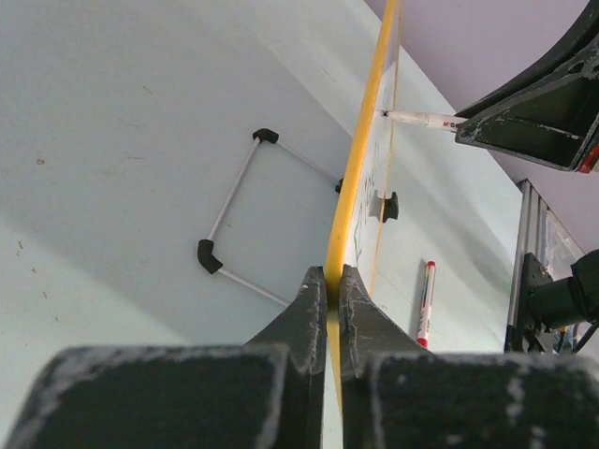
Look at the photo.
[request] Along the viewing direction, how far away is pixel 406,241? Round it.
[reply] approx. 45 centimeters
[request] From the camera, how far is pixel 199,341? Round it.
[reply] approx. 28 centimeters
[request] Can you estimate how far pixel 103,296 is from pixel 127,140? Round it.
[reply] approx. 12 centimeters
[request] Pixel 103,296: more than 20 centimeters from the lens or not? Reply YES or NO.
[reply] YES
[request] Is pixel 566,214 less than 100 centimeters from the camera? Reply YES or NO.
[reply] YES
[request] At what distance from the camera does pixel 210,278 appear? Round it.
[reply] approx. 30 centimeters
